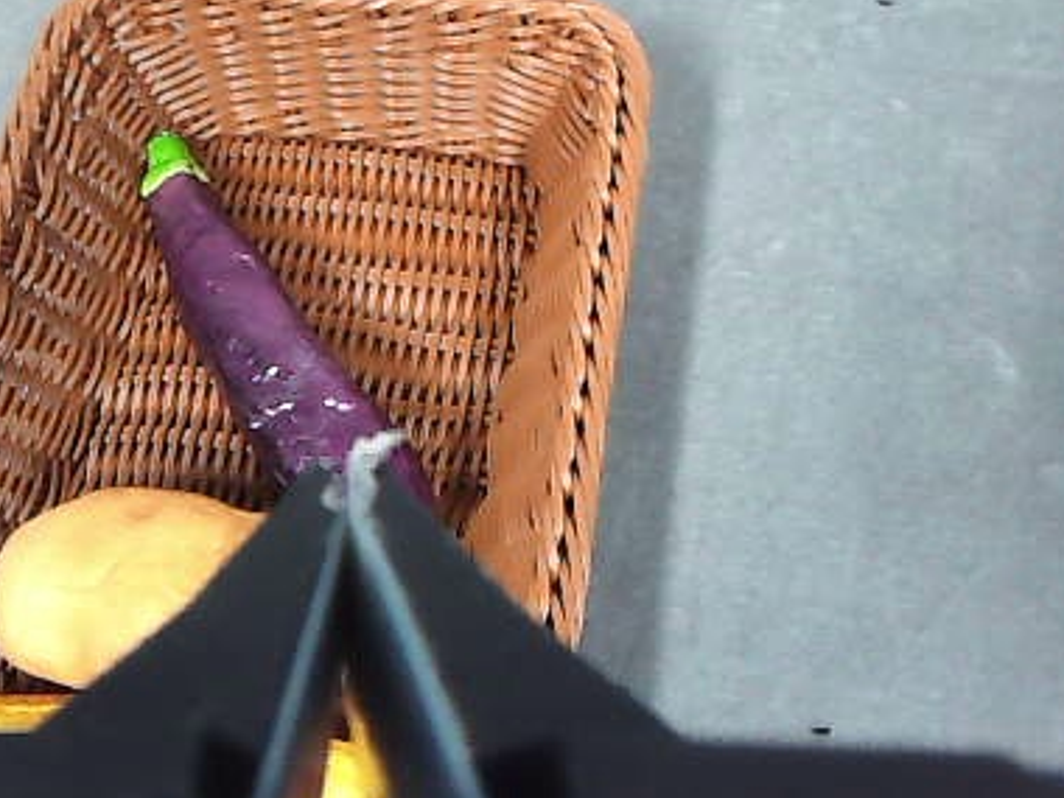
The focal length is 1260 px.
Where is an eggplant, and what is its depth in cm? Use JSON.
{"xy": [253, 329], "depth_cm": 36.4}
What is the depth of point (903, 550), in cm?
36.3
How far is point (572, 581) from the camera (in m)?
0.314
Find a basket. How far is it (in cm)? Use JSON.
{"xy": [592, 281], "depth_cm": 35.0}
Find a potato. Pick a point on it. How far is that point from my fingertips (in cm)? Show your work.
Where the fingertips would meet: pixel (362, 488), depth ≈ 13.4 cm
Potato: pixel (121, 581), depth ≈ 31.4 cm
Forward = object depth − fingertip depth = 31.4 − 13.4 = 18.0 cm
Right of the fingertips ≈ -6.0 cm
Down from the fingertips ≈ 5.8 cm
Straight-line distance = √(forward² + right² + down²) = √(18.0² + (-6.0)² + 5.8²) = 19.8 cm
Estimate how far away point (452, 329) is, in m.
0.402
